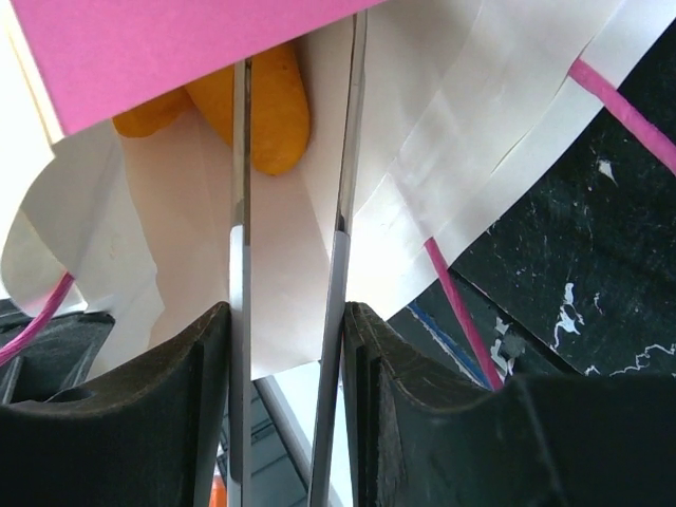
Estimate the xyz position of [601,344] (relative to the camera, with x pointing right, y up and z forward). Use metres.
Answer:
(0.101, -0.035, 0.180)

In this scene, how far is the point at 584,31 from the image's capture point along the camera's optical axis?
12.4 cm

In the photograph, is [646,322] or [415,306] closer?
[646,322]

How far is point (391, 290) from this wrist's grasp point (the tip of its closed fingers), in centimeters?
6.5

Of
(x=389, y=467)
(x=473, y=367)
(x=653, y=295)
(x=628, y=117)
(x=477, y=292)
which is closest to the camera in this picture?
(x=389, y=467)

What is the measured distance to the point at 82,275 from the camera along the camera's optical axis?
4.99 inches

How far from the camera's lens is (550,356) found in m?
0.22

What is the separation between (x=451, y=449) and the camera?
5.1 cm

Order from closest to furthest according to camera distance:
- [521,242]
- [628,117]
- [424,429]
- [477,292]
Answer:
[424,429]
[628,117]
[521,242]
[477,292]

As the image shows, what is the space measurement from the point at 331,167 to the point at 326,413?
133 millimetres

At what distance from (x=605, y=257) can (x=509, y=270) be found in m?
0.06

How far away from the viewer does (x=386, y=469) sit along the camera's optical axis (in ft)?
0.28

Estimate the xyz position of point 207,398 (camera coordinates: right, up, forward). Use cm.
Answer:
(-3.2, -3.5, 10.9)

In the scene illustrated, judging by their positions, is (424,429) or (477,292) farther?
(477,292)

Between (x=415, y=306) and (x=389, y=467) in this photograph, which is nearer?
(x=389, y=467)

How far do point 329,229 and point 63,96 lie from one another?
17.5 centimetres

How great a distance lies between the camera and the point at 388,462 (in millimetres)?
82

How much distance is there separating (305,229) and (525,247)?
0.10 metres

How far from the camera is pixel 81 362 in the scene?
0.537 feet

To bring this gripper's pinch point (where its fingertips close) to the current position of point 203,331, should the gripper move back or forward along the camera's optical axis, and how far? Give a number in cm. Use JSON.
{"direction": "back", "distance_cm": 3.8}

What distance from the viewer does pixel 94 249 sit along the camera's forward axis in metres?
0.13

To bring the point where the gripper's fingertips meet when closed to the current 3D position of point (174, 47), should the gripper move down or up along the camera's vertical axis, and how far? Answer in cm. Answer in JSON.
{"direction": "up", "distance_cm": 4.8}

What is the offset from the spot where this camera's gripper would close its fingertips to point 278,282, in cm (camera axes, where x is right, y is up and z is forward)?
(-1.3, 0.4, 7.6)

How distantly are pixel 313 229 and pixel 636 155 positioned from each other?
0.467 feet

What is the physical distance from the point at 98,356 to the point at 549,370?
0.20m

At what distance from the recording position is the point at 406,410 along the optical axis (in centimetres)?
6.8

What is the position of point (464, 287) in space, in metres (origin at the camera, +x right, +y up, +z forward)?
(0.072, -0.020, 0.265)
